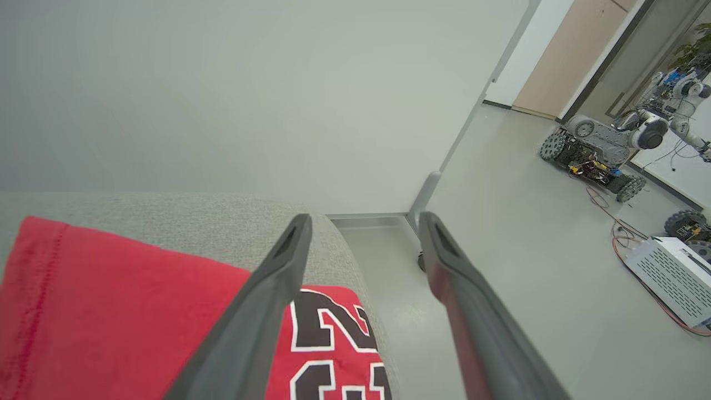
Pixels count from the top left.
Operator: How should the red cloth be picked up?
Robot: Pinch a loose edge gently.
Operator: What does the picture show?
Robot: A gripper's two dark fingers reach over a red cloth with black and white lettering on a grey surface, with wheeled robots on the floor in the background.
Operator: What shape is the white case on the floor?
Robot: It is a rectangular box.
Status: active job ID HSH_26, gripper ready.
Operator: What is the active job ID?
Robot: The active job ID is HSH_26.
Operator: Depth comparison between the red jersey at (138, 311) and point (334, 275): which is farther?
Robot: Point (334, 275).
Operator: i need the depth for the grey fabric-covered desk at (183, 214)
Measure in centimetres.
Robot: 25.6 centimetres.
